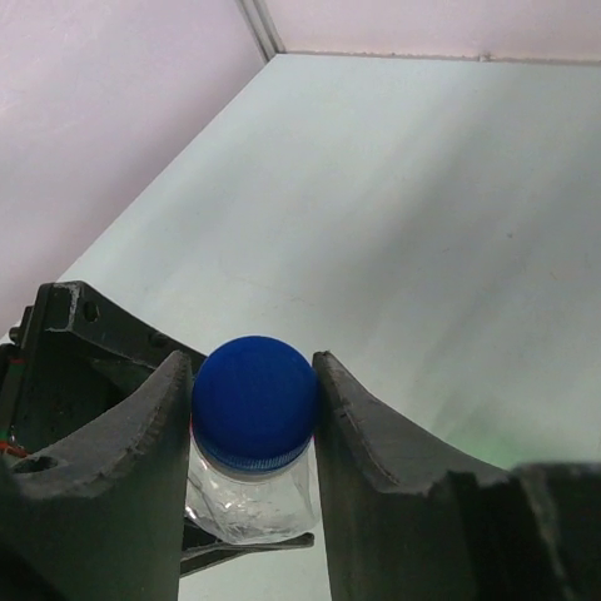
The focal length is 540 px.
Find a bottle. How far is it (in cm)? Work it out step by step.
Position in the image: (233, 476)
Endpoints: (192, 440), (309, 440)
Span in pixels = 309 − 192 = 117 px
True span ≈ 2.7 cm
Depth = focal length × true span ÷ span in pixels = 540 × 2.7 ÷ 117 = 12.5 cm
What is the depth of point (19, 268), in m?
0.778
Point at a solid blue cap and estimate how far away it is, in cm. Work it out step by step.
Position in the image: (256, 381)
Endpoints: (254, 337), (254, 471)
Span in pixels = 471 − 337 = 134 px
True span ≈ 3.1 cm
Depth = focal length × true span ÷ span in pixels = 540 × 3.1 ÷ 134 = 12.5 cm
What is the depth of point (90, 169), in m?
0.800
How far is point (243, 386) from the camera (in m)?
0.124
